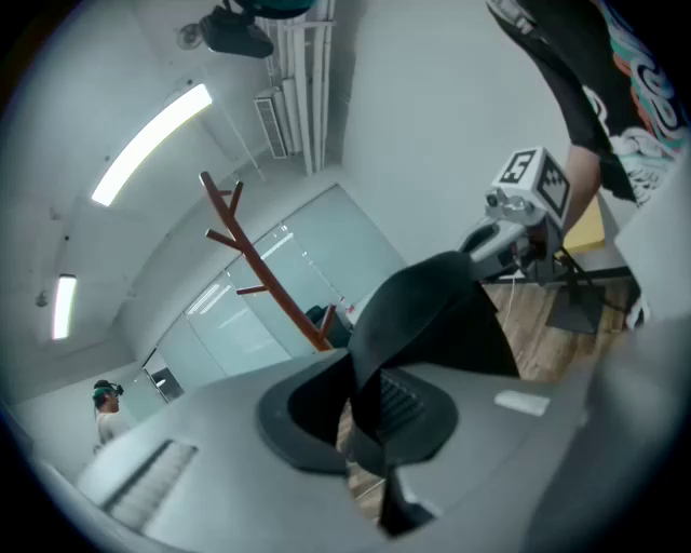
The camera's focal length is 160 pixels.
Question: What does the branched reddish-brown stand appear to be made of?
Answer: The stand appears to be made of wood.

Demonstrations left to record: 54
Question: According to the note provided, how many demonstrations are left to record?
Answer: There are 54 demonstrations left to record.

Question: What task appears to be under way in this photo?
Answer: Handling a piece of black fabric, possibly to hang it.

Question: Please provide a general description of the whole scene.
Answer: The photo is a wide, tilted view of an indoor room with pale walls, bright ceiling lights and glass-like panels. A gripper in the foreground is beside dark material, with a branched reddish-brown stand beyond it. One person is partly visible at the right near a device bearing black-and-white square markers, and another person stands in the background at the left.

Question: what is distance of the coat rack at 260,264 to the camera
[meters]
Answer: Its depth is about 0.37m.

